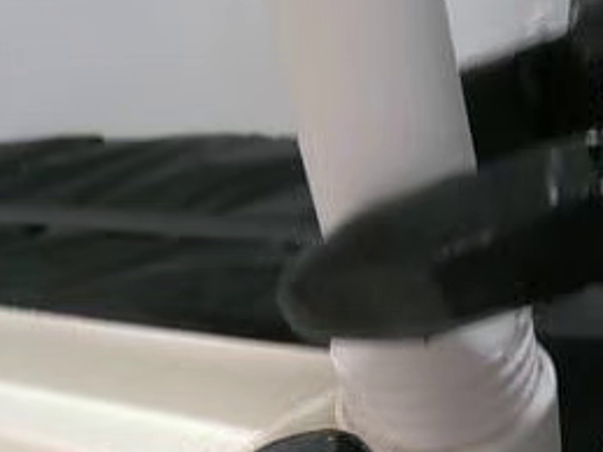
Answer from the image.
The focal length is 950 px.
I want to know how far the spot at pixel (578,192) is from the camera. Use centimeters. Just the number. 14.4
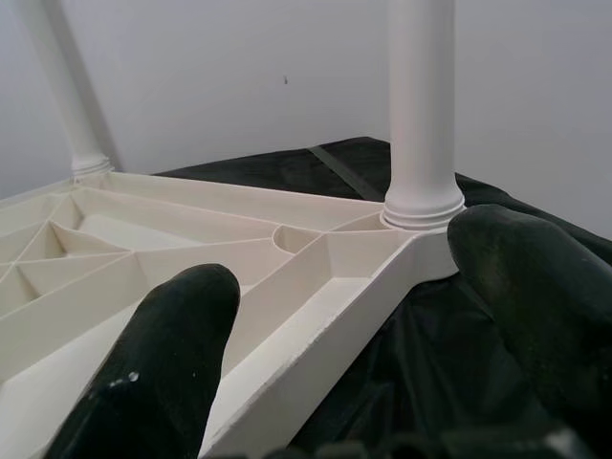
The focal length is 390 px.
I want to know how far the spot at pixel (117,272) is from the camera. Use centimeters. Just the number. 25.8
